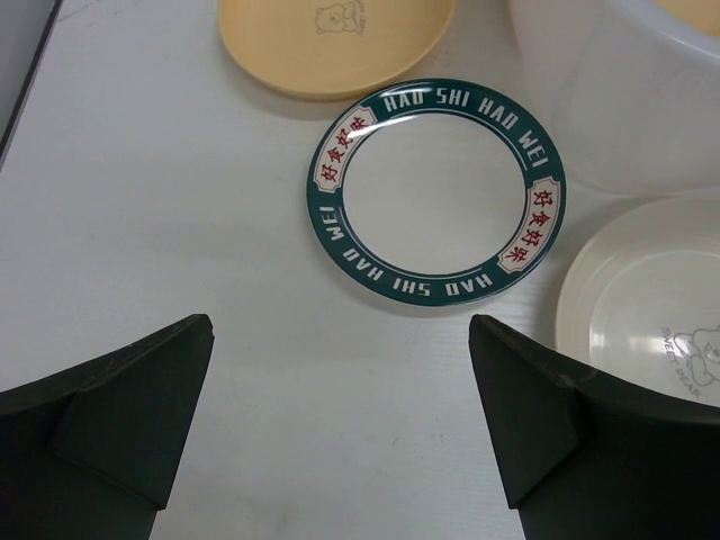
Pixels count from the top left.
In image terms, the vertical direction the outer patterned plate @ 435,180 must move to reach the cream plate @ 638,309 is down.
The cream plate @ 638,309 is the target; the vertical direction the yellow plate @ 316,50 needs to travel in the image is down.
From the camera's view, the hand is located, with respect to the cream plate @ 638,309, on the left.
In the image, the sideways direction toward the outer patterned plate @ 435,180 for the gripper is right.
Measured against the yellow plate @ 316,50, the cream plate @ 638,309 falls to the right in the image.
